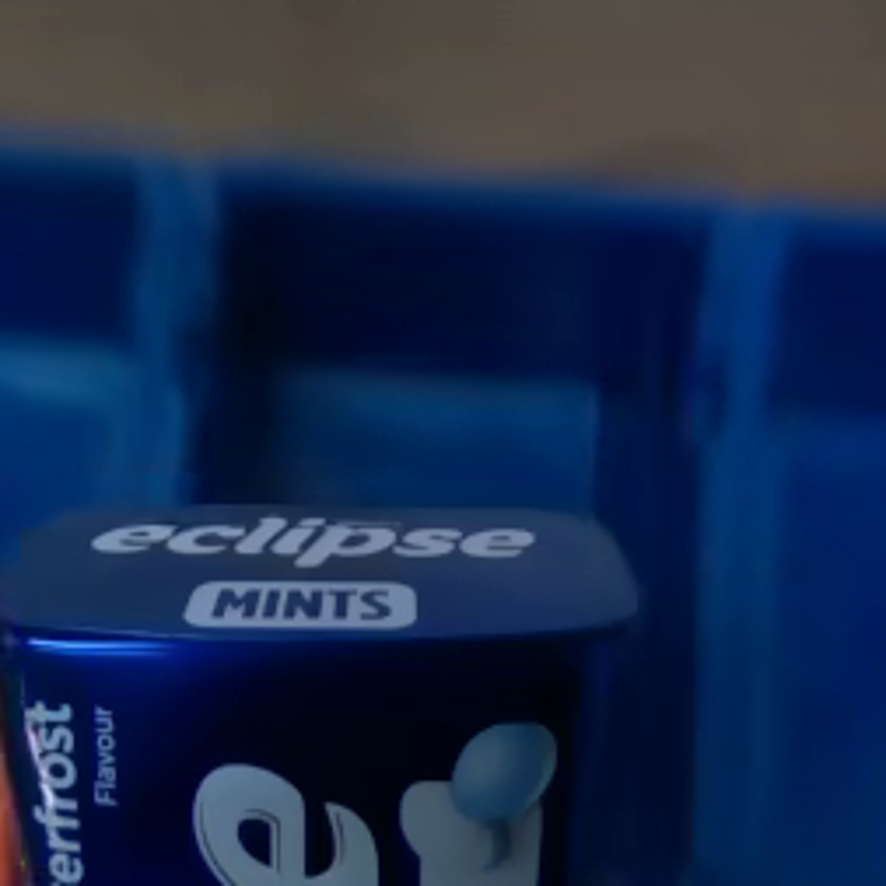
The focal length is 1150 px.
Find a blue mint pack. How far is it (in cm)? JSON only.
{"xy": [299, 677], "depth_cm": 6.0}
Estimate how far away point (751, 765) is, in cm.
17.9
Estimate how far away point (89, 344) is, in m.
0.274
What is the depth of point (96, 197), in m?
0.211
